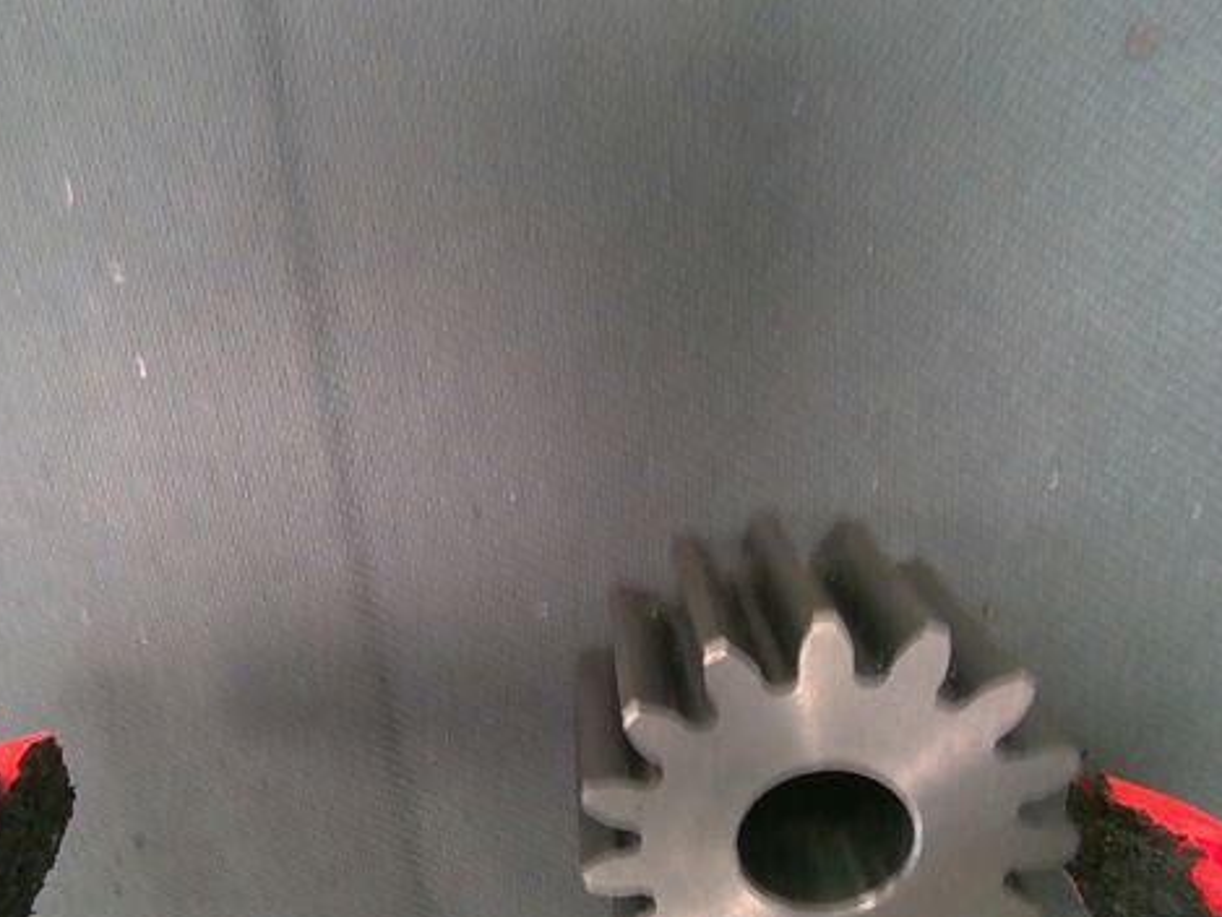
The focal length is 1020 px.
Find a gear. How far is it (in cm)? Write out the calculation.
Location: (814, 759)
Edge pixels: (582, 772), (1074, 772)
Span in pixels = 1074 - 582 = 492 px
Physical span ≈ 4.1 cm
Depth = focal length × physical span / span in pixels = 1020 × 4.1 / 492 = 8.5 cm
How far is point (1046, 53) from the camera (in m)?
0.09
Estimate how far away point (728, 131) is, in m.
0.09
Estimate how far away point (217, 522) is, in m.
0.11
